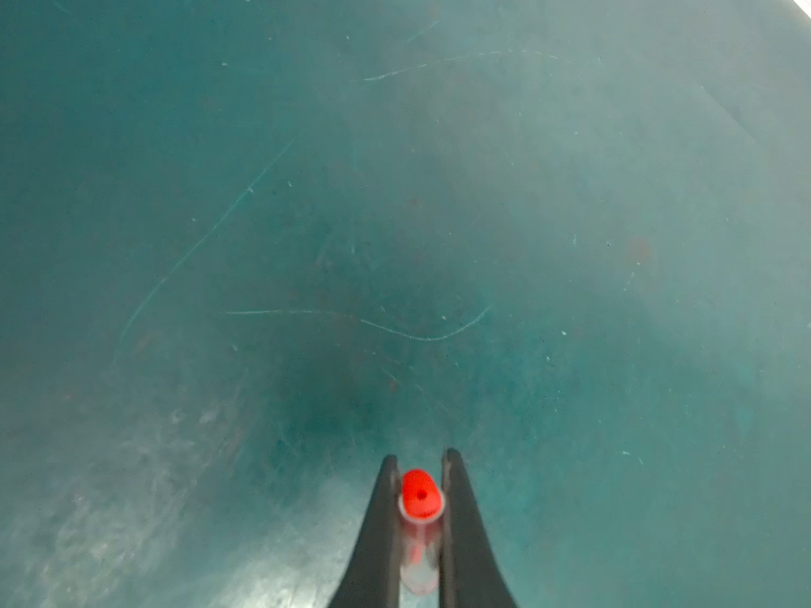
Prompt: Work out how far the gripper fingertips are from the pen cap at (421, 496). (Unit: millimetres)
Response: 19 millimetres

